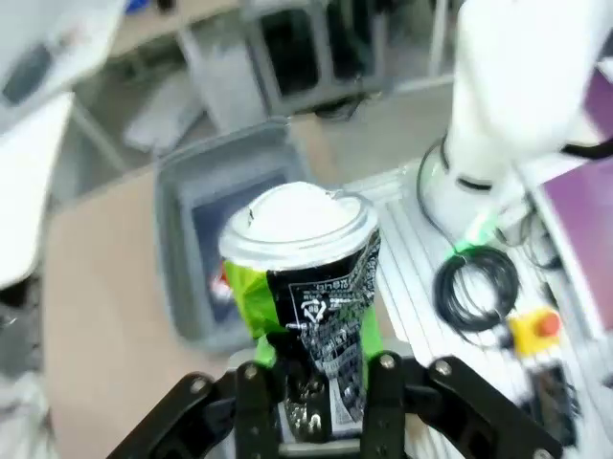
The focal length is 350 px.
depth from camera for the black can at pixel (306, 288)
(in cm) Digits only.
10.9
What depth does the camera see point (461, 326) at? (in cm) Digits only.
53.3
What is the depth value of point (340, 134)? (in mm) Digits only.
1710
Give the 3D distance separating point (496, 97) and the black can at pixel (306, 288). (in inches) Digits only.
13.6
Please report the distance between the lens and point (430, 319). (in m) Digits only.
0.562
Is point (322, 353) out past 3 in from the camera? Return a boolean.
True
